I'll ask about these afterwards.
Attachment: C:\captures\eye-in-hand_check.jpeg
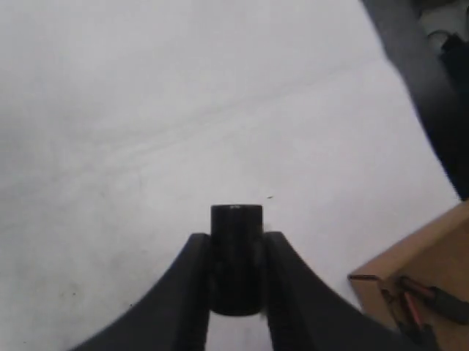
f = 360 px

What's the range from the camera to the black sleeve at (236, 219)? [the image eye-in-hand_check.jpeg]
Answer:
109 mm
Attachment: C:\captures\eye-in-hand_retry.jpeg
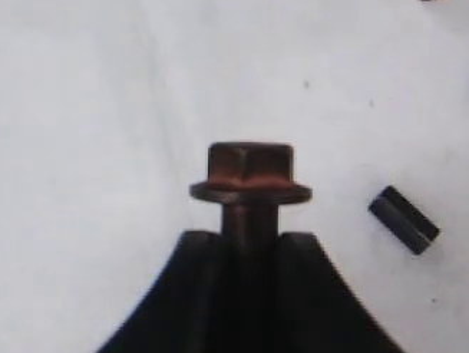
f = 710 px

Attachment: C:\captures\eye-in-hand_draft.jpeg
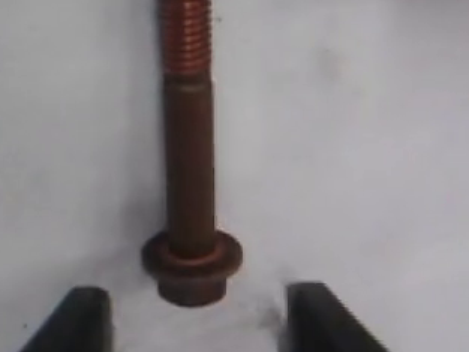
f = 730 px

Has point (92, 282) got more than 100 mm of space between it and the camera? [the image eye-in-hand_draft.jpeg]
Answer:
Yep
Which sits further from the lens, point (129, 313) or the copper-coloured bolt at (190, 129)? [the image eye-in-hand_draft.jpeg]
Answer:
Point (129, 313)
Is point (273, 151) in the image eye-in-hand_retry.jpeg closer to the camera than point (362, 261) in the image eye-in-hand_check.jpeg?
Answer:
Yep
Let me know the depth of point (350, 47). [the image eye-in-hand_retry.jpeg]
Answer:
401 mm
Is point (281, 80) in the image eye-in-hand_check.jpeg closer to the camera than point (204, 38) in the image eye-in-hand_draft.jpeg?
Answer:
Nope
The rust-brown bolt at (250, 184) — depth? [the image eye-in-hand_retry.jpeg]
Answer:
118 mm
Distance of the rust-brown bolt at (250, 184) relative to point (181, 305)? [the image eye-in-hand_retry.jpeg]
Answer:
31 mm
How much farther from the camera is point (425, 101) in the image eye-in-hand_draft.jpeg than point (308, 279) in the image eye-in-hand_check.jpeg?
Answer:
91 mm
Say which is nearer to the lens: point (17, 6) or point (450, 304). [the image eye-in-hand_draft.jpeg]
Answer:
Point (17, 6)
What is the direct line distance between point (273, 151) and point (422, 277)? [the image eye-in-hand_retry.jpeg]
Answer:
266 mm
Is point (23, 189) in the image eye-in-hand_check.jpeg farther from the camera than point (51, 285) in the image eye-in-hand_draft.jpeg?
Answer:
Yep
